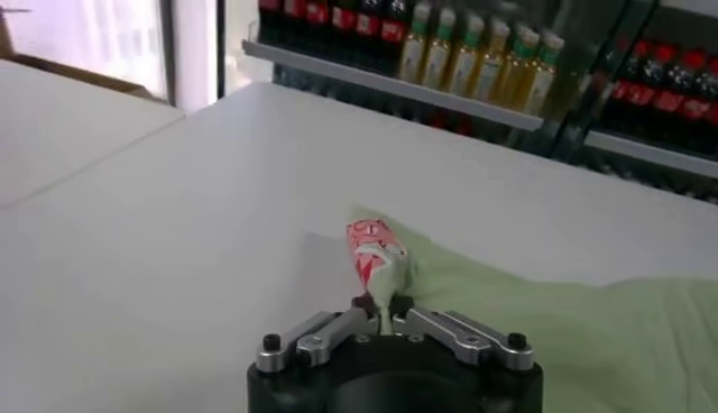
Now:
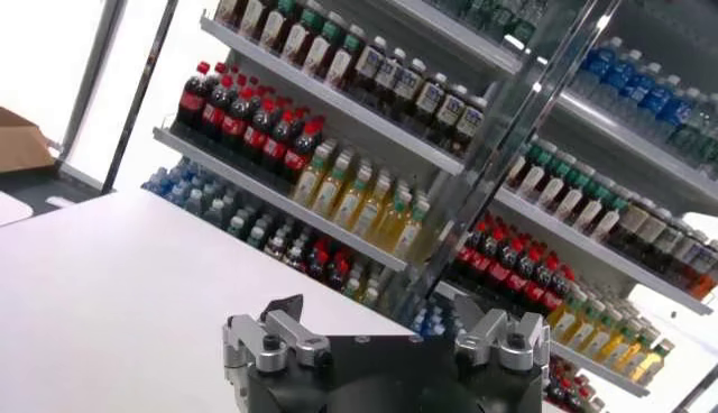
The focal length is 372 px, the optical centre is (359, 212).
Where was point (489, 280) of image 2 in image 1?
[655, 114]
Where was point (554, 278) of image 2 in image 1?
out of view
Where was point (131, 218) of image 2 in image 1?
[268, 108]
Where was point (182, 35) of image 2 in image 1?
out of view
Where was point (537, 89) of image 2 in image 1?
out of view
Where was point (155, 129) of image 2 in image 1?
[244, 42]
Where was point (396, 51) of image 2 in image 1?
out of view
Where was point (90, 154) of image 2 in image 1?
[191, 99]
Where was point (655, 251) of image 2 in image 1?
out of view
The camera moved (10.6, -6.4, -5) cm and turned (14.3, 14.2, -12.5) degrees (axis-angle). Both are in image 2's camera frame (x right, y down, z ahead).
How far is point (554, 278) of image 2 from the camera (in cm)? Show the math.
In image 1: out of view, so can't triangulate
Depth ≈ 122.7 cm
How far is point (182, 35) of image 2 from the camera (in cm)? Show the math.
In image 1: out of view, so can't triangulate
Depth ≈ 156.6 cm
